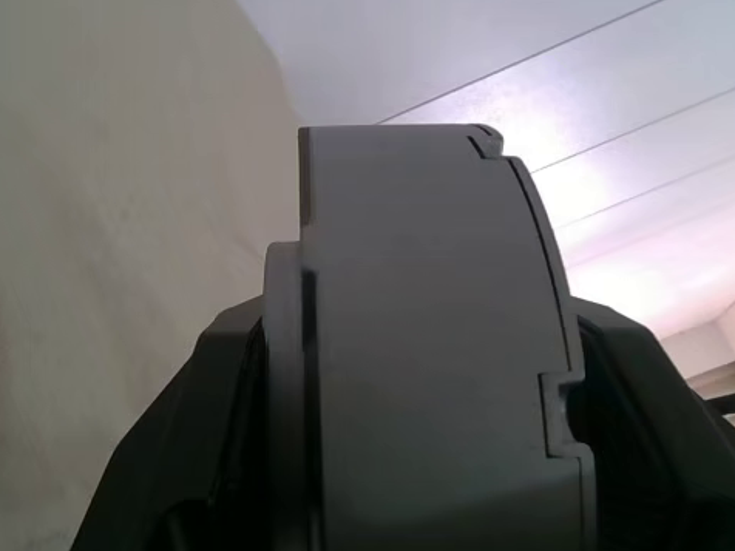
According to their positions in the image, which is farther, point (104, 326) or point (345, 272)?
point (104, 326)

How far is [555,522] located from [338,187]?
49 mm

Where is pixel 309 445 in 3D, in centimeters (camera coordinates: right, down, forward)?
(-0.6, 1.9, 6.8)

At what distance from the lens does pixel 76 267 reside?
219 millimetres

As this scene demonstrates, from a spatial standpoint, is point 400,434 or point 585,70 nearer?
point 400,434

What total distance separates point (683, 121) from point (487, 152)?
0.952 meters

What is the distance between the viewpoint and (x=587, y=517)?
0.066m

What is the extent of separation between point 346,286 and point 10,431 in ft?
0.434

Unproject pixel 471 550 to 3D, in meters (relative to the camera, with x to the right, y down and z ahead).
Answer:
(0.011, 0.029, 0.065)

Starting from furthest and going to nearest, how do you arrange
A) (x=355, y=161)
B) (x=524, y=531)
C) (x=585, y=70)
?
(x=585, y=70)
(x=355, y=161)
(x=524, y=531)

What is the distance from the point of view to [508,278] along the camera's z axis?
7.6 cm

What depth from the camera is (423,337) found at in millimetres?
71

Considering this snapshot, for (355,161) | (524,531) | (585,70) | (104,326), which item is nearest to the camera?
(524,531)

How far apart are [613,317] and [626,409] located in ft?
0.065

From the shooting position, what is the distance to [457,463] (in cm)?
6.7

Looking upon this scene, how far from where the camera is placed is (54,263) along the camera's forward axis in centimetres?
20.9

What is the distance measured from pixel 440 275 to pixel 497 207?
1.5 cm

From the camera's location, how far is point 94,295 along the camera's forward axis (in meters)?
0.223

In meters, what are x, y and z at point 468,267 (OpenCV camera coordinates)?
(0.013, -0.001, 0.077)

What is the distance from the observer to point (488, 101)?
2.793ft

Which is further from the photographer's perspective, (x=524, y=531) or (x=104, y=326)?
(x=104, y=326)

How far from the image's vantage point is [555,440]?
68 mm
